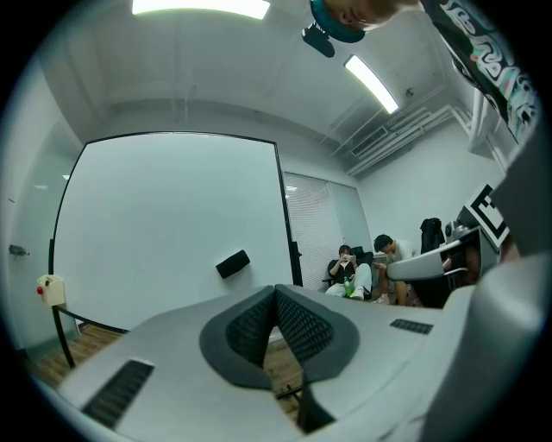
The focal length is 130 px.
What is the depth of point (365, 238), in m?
2.733
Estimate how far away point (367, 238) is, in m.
2.789
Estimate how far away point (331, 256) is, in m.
2.123
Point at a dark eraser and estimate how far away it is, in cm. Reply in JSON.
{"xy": [232, 263], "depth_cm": 40.6}
